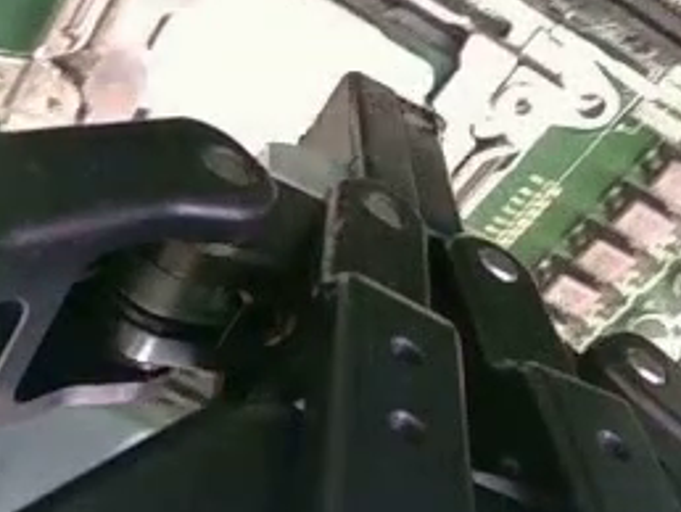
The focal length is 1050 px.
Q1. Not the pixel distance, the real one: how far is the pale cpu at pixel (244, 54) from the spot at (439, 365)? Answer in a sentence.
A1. In the real scene, the pale cpu at pixel (244, 54) and the spot at (439, 365) are separated by 9.9 cm, point to point.

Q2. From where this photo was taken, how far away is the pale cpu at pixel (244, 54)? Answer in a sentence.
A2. From where the picture was taken, the pale cpu at pixel (244, 54) is about 17.8 cm away.

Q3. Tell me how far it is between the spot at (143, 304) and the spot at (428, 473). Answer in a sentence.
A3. The spot at (428, 473) lies at a distance from the spot at (143, 304) of about 4.0 cm.

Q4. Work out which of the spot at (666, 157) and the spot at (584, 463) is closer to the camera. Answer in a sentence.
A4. Of the spot at (666, 157) and the spot at (584, 463), the shallower in depth is the spot at (584, 463).

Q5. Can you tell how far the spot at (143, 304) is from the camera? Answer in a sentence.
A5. The spot at (143, 304) appears at a camera distance of 10.8 cm.

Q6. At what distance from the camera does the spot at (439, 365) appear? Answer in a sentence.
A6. The camera's distance to the spot at (439, 365) comes out to 9.4 cm.

